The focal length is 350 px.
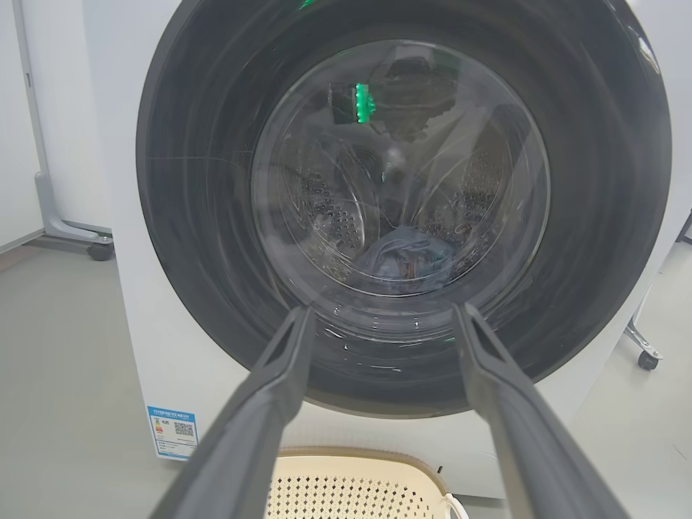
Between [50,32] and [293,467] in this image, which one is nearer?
[293,467]

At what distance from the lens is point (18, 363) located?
0.632 meters

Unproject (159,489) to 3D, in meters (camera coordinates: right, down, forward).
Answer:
(-0.252, 0.311, 0.492)

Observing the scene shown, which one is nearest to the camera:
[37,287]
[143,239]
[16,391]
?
[143,239]

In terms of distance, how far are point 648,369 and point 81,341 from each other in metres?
1.253

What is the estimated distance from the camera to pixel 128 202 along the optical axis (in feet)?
1.075

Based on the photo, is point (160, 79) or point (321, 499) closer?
point (160, 79)

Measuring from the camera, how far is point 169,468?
1.697ft

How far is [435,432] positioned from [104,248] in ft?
2.977

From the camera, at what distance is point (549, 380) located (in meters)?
0.375

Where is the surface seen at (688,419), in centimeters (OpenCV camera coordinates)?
(72.2, 34.3, 66.4)

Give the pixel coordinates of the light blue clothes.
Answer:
(409, 259)

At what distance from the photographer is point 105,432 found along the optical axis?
551 mm

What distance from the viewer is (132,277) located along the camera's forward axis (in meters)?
0.368

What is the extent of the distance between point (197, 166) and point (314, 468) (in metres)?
0.368

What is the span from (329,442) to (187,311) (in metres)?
0.246

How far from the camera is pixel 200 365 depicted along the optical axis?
0.416m

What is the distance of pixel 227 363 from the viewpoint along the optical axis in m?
0.411
